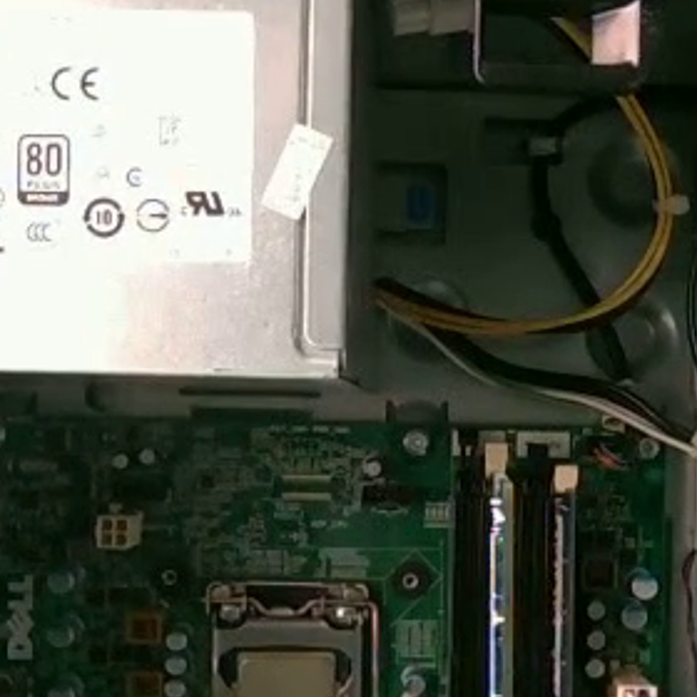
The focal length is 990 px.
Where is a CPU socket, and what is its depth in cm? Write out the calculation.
Pixel: (292, 688)
Opposite edges: (212, 692), (367, 692)
Apparent size = 367 − 212 = 155 px
Physical size ≈ 4.8 cm
Distance from the camera = focal length × physical size ÷ apparent size = 990 × 4.8 ÷ 155 = 30.7 cm
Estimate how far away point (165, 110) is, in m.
0.167
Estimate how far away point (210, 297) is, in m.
0.167
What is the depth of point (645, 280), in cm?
27.5
